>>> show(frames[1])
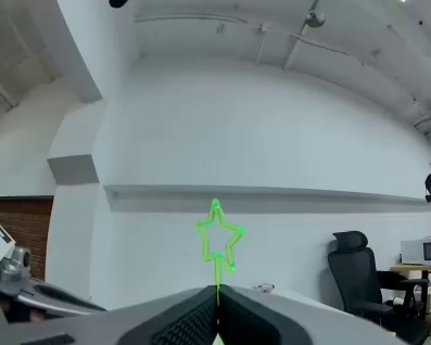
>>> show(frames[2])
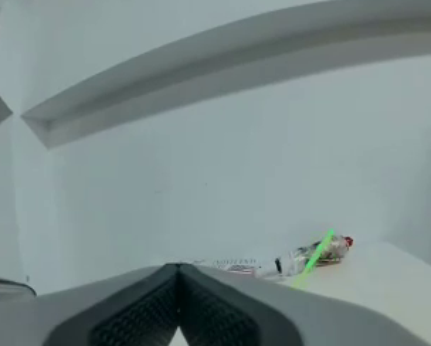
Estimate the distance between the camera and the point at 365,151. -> It's roughly 2.1 ft from the lens.
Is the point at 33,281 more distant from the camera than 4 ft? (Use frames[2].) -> no
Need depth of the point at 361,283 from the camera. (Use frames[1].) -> The point at 361,283 sits about 2.5 ft away.
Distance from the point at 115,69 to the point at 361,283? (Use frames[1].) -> It comes to 9.0 ft.
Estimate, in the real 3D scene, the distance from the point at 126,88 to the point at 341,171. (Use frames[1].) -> Looks like 7.2 ft.
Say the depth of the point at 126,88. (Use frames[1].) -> It's 5.0 ft away.
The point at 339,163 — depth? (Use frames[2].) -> I'd say 2.2 ft.
